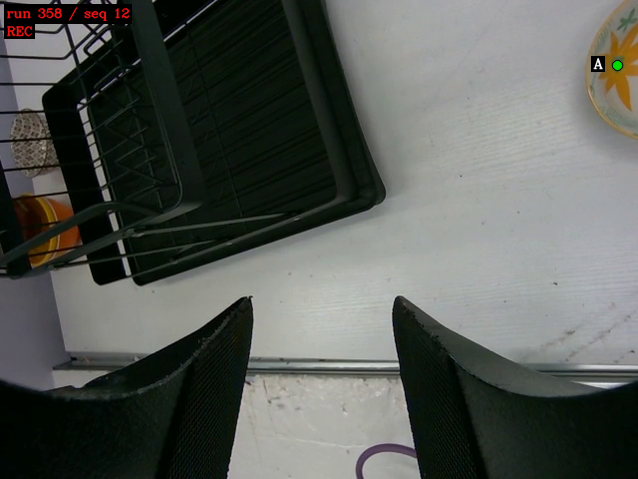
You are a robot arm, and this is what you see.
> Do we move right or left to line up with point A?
Right.
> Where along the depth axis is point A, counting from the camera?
About 13 inches.
